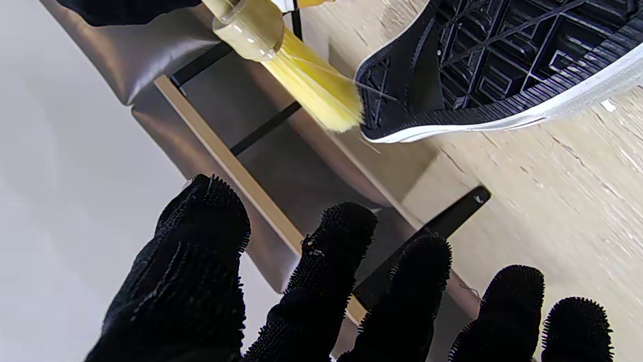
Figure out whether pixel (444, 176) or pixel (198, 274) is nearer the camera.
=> Pixel (198, 274)
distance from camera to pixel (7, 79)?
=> 54.2 cm
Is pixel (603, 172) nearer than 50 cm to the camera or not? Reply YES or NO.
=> YES
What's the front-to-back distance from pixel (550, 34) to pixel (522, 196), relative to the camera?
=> 16.5 cm
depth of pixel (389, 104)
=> 22.5 cm
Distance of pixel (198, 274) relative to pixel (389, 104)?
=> 17.9 cm
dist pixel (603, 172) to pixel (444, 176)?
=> 16.0 cm
